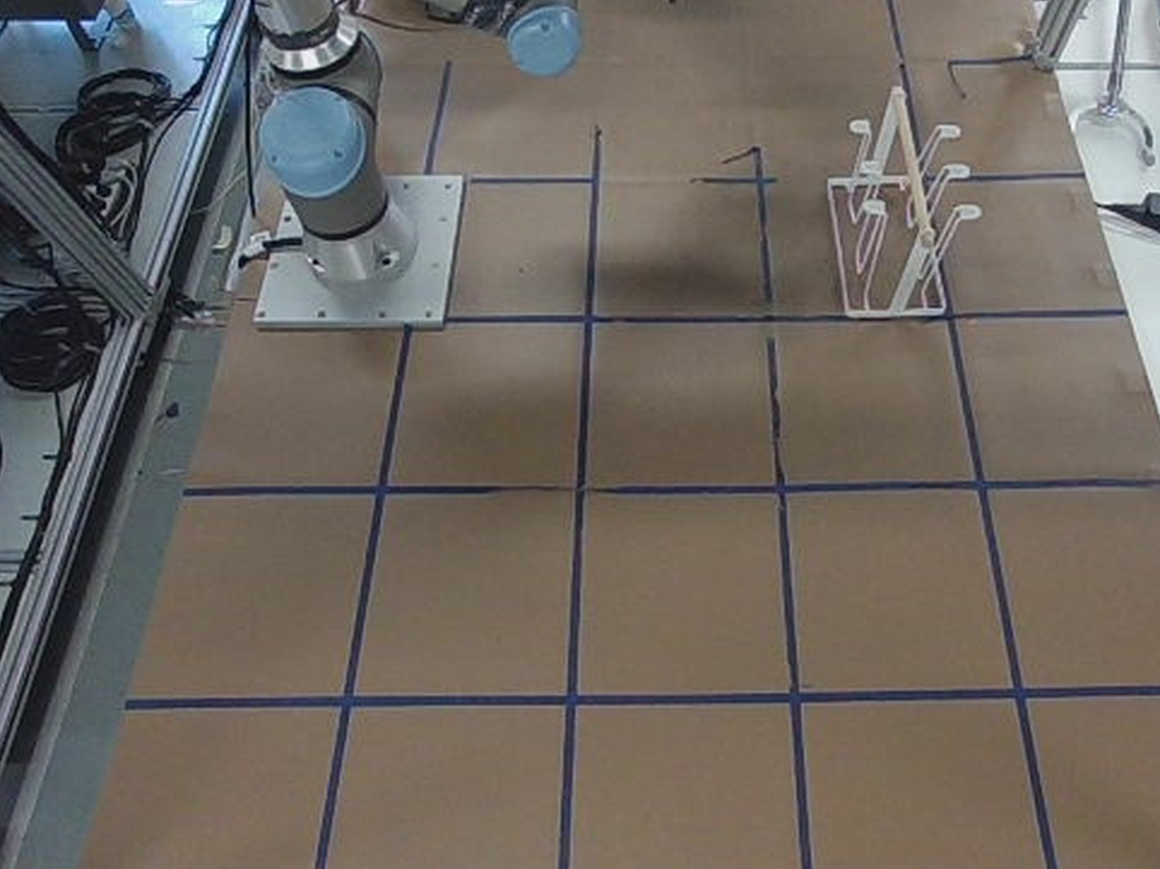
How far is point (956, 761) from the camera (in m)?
0.910
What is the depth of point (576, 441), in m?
1.090
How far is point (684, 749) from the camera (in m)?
0.920
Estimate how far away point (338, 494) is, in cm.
106.0
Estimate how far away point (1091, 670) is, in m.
0.953
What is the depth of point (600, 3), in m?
1.488
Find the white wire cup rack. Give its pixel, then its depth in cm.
(891, 237), 122.7 cm
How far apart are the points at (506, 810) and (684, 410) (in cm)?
48.4
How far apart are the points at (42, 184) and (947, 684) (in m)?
1.762
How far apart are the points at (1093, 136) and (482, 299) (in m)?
1.002
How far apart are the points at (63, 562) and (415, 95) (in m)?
1.151
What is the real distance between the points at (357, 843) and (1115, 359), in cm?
103.8
